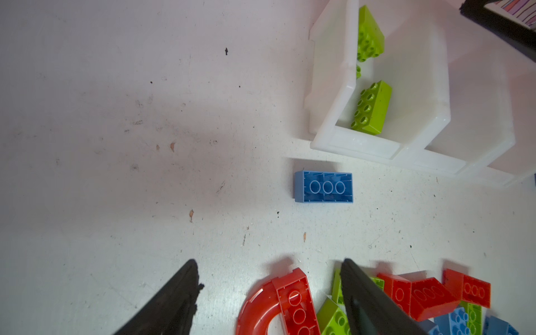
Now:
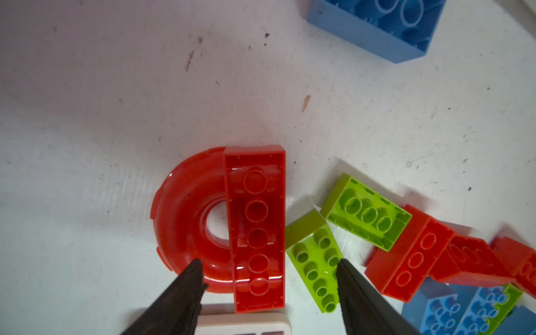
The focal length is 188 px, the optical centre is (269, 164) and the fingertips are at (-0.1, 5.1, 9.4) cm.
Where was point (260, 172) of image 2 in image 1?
[296, 291]
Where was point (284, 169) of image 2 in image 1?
[307, 284]
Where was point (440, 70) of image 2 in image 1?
[364, 193]
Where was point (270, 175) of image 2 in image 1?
[301, 291]
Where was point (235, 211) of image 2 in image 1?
[288, 321]
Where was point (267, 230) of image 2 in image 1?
[308, 326]
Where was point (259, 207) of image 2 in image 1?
[300, 313]
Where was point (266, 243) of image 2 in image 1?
[309, 334]
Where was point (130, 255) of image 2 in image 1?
out of view
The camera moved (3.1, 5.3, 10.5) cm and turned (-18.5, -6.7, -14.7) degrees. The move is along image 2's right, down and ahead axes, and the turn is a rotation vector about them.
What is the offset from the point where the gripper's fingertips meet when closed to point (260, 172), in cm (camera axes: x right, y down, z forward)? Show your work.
Same point in image 1: (296, 291)
Lens distortion: small, but non-square pixels can throw off triangulation
Depth ≈ 9.8 cm
Right of the camera = (x − centre x) × depth ÷ focal length = (260 − 269) × 9.8 ÷ 188 = -0.5 cm
Down from the camera = (y − centre y) × depth ÷ focal length = (172 − 164) × 9.8 ÷ 188 = 0.4 cm
Offset = (right, down, depth) − fingertips = (-0.5, 0.4, 9.8) − (-0.1, 5.1, 9.4) = (-0.4, -4.7, 0.4) cm
Between the fingers? no
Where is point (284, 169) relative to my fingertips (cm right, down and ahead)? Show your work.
Same point in image 1: (307, 284)
Lens distortion: small, but non-square pixels can throw off triangulation
Depth ≈ 9.8 cm
Right of the camera = (x − centre x) × depth ÷ focal length = (284 − 269) × 9.8 ÷ 188 = 0.8 cm
Down from the camera = (y − centre y) × depth ÷ focal length = (169 − 164) × 9.8 ÷ 188 = 0.3 cm
Offset = (right, down, depth) − fingertips = (0.8, 0.3, 9.8) − (-0.1, 5.1, 9.4) = (0.9, -4.8, 0.4) cm
Between the fingers? no
